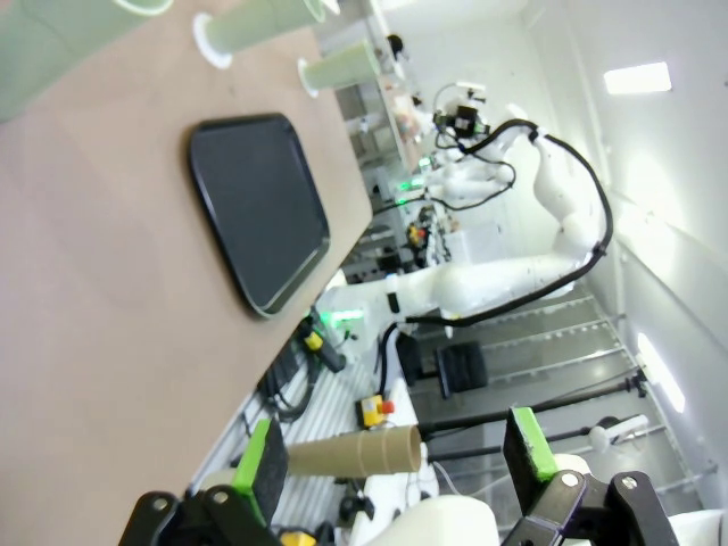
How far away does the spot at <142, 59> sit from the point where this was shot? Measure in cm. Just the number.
36.7
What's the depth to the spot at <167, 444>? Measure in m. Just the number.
0.319
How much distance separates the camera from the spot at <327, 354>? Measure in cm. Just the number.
92.7
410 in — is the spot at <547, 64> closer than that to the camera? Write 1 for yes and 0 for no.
1
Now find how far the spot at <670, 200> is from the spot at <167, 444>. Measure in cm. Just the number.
373.6
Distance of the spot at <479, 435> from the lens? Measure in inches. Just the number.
140.9
